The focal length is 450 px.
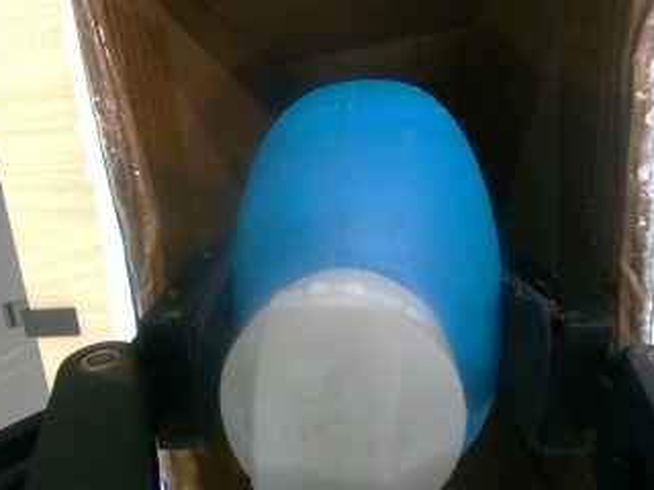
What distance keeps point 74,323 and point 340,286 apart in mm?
317

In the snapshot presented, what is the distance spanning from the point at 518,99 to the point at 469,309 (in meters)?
0.09

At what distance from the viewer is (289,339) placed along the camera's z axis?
0.06 meters

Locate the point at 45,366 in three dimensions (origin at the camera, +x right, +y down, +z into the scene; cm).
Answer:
(-21.5, 9.3, 33.0)

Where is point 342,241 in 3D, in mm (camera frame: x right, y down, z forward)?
(2, -1, 74)

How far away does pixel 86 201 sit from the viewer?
291 mm

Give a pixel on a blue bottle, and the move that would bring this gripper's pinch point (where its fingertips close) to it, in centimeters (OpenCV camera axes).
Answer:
(368, 223), offset (0.1, -1.1, -3.9)

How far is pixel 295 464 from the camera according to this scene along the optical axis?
0.06m

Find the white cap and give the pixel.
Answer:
[342, 384]

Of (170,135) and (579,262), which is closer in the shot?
(579,262)

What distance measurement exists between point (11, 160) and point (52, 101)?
0.06m

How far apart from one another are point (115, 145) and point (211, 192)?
0.03 meters

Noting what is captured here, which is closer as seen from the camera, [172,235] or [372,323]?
[372,323]

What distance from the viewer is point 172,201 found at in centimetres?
10.4

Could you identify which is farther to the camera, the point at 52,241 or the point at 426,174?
the point at 52,241

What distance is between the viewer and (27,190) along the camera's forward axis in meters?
0.30

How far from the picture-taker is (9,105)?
0.29 metres

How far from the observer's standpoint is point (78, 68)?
10.59 inches

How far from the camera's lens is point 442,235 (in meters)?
0.08
